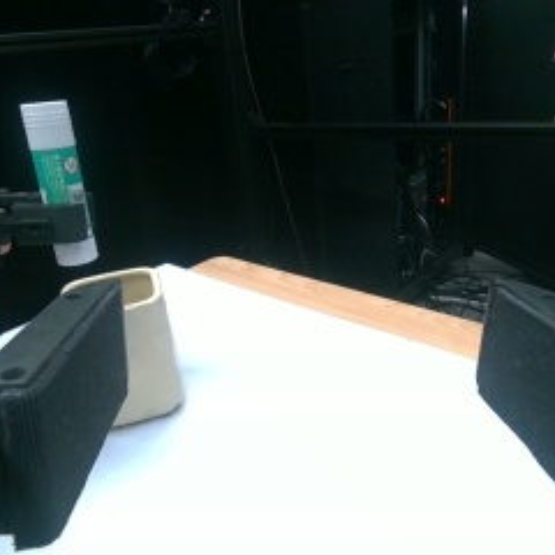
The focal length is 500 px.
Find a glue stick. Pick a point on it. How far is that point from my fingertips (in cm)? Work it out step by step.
Where the fingertips would meet: at (289, 316), depth ≈ 11.2 cm
Glue stick: at (47, 121), depth ≈ 28.6 cm
Forward = object depth - fingertip depth = 28.6 - 11.2 = 17.4 cm
Right of the fingertips ≈ -12.5 cm
Down from the fingertips ≈ -9.9 cm
Distance = √(forward² + right² + down²) = √(17.4² + (-12.5)² + (-9.9)²) = 23.6 cm
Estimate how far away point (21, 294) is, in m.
1.147
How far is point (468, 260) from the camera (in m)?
2.301
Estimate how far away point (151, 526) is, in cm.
31.9
